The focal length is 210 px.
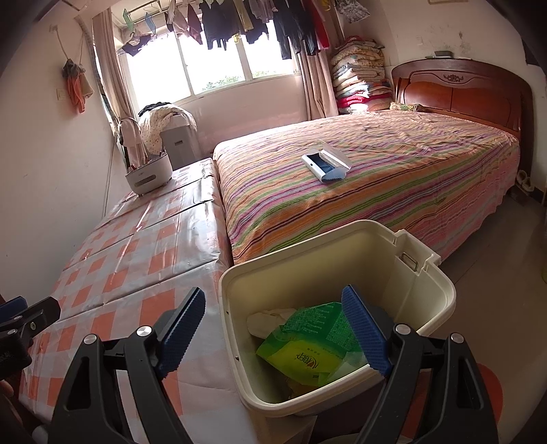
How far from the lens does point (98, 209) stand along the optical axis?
92.4 centimetres

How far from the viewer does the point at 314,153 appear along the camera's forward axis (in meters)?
0.499

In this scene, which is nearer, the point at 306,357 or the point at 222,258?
the point at 306,357

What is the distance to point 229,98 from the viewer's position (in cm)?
226.7

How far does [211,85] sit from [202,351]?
290.8 cm

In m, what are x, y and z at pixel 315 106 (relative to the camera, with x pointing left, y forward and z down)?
(-0.570, 2.432, -1.704)

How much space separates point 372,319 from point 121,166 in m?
1.856

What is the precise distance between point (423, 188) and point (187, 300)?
1.689 feet

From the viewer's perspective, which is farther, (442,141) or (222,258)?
(442,141)

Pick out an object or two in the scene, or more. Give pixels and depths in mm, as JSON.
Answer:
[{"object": "cream plastic bin", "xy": [431, 287], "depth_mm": 171}, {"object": "crumpled white tissue", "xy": [267, 319], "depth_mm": 265}, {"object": "striped bed", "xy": [376, 178], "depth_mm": 376}]

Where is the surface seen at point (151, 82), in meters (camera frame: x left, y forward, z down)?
(1.556, 1.831, -1.921)

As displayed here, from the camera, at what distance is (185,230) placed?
385mm

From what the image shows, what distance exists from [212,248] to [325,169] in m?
0.282

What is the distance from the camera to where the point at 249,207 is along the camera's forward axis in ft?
1.337

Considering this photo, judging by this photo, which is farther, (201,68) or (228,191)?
(201,68)

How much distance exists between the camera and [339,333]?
20.3 cm

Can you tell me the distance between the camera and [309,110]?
2.497m

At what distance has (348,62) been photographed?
179.6 cm
